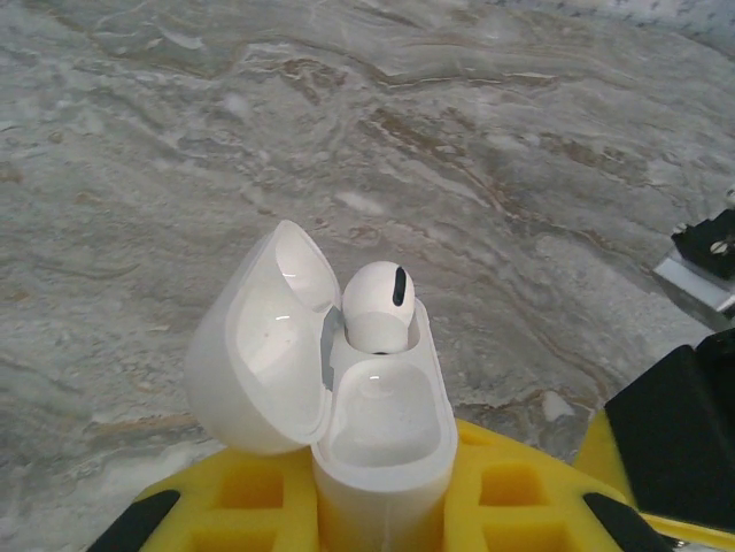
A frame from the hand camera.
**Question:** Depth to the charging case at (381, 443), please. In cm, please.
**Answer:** 6.5

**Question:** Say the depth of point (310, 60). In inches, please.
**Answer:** 14.0

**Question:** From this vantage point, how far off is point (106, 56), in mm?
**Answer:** 298

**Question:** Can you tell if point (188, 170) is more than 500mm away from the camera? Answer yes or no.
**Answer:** No.

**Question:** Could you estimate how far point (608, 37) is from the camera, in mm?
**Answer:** 521

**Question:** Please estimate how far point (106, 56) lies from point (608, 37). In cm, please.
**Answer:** 52.6

